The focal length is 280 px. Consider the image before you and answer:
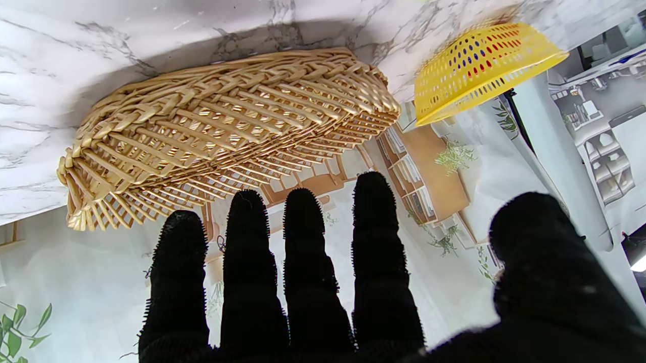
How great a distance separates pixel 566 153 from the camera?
1754 millimetres

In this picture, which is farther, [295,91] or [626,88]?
[626,88]

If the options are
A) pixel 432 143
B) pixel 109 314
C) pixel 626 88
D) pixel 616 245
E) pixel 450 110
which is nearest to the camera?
pixel 450 110

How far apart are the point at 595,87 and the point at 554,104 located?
1.938 ft

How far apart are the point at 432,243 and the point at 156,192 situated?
2.862 feet

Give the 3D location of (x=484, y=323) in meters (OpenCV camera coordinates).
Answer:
(0.526, 0.462, 0.903)

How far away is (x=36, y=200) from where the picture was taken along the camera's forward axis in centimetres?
30.7

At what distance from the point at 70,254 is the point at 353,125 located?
0.609 meters

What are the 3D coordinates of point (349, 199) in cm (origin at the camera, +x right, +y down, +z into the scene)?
(8.1, 5.5, 84.2)

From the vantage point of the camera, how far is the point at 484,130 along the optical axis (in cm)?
112.9

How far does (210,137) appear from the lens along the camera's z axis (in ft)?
0.546

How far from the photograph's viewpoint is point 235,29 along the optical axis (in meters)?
0.177

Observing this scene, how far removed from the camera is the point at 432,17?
26.7cm

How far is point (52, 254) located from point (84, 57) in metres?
0.586

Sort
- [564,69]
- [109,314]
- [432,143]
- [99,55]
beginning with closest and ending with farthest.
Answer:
[99,55], [109,314], [432,143], [564,69]

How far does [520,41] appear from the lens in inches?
12.81

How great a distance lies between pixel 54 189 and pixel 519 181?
51.09 inches

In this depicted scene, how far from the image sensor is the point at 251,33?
187 millimetres

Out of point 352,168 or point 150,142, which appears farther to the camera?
point 352,168

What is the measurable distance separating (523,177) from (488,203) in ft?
0.528

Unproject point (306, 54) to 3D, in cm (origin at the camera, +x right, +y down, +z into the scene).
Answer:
(-1.3, -10.0, 21.8)

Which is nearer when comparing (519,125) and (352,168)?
(352,168)

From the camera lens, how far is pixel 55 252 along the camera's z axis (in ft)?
1.719
